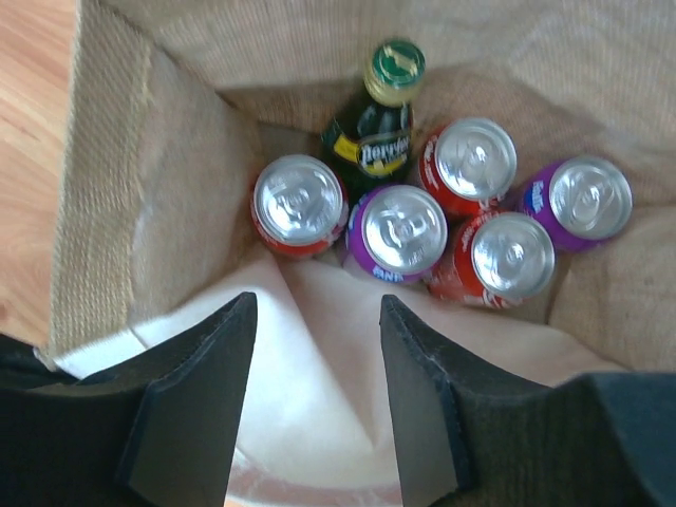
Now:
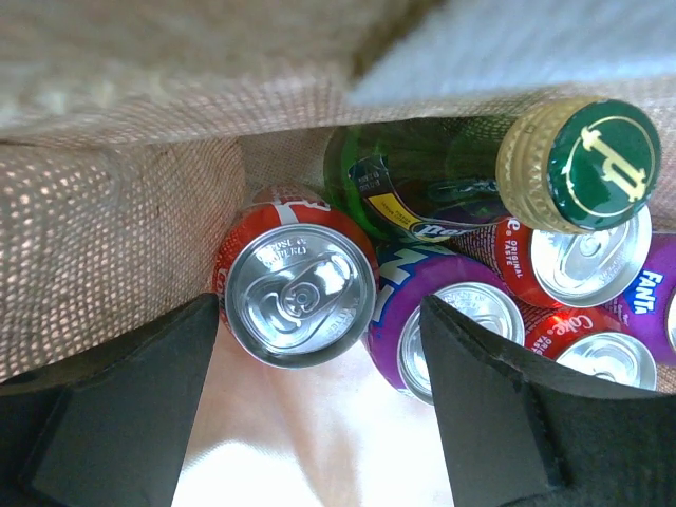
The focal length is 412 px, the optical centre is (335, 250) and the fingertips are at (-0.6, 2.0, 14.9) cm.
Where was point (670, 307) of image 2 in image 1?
[552, 199]
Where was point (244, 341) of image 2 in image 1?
[268, 228]
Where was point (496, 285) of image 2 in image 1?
[424, 193]
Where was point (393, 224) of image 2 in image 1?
[350, 162]
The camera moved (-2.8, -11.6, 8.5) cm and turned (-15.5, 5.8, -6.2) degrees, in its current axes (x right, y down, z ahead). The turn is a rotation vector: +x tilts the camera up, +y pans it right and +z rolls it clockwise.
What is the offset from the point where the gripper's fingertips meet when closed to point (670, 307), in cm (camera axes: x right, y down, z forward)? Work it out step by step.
Same point in image 1: (552, 199)
Lens distortion: small
With the camera's turn undone = (552, 199) rotated by (15.5, -5.8, 6.2) degrees = (523, 107)
Parallax in y = 107 - 307 = -200 px
Pixels from centre = 107 - 250 = -143 px
Depth = (focal length × move down - pixels from centre × move ahead) / parallax = (412 × (-11.6) - (-143) × 8.5) / (-200) = (-4779.2 - (-1215.5)) / (-200) = -3563.7 / (-200) = 17.8 cm
Right of the camera ≈ 14.7 cm
Down from the camera ≈ 2.5 cm
From the fingertips = (right, down, depth) - fingertips = (14.7, 2.5, 17.8) - (-0.6, 2.0, 14.9) = (15.3, 0.5, 2.9) cm
Would the fingertips close on that exact spot? no
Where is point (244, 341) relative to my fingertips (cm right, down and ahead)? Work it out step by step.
Same point in image 1: (268, 228)
Lens distortion: small
With the camera's turn undone = (268, 228) rotated by (15.5, -5.8, 6.2) degrees = (228, 100)
Parallax in y = 100 - 341 = -241 px
Pixels from centre = 100 - 250 = -150 px
Depth = (focal length × move down - pixels from centre × move ahead) / parallax = (412 × (-11.6) - (-150) × 8.5) / (-241) = (-4779.2 - (-1275)) / (-241) = -3504.2 / (-241) = 14.5 cm
Right of the camera = (x - centre x) × depth / focal length = (244 - 335) × 14.5 / 412 = -3.2 cm
Down from the camera = (y - centre y) × depth / focal length = (341 - 250) × 14.5 / 412 = 3.2 cm
From the fingertips = (right, down, depth) - fingertips = (-3.2, 3.2, 14.5) - (-0.6, 2.0, 14.9) = (-2.6, 1.2, -0.4) cm
Would the fingertips close on that exact spot? maybe
